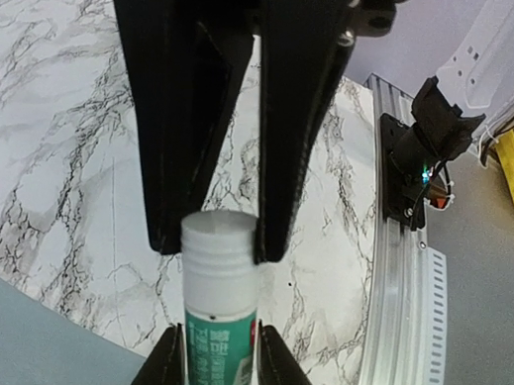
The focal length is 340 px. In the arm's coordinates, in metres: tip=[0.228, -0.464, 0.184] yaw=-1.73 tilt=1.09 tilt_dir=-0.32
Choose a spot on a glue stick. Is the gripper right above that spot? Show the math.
Glue stick: pixel (217, 241)
Where the gripper would land: (221, 341)
Offset right in the image ≈ -0.011 m
Offset up in the image ≈ 0.017 m
Image right, in the arm's axes = (cos(yaw), sin(yaw)) = (cos(-1.73), sin(-1.73)) = (-0.159, -0.987)
Image up, in the arm's axes = (-sin(yaw), cos(yaw)) = (0.987, -0.159)
Move = offset right × image right + offset up × image up = -0.011 × (-0.159, -0.987) + 0.017 × (0.987, -0.159) = (0.019, 0.008) m
New position = tip + move = (0.228, -0.464) + (0.019, 0.008) = (0.247, -0.456) m
Distance to move = √(0.019² + 0.008²) = 0.021 m
Lined up (within 0.02 m)? 0.021 ≥ 0.02, so no
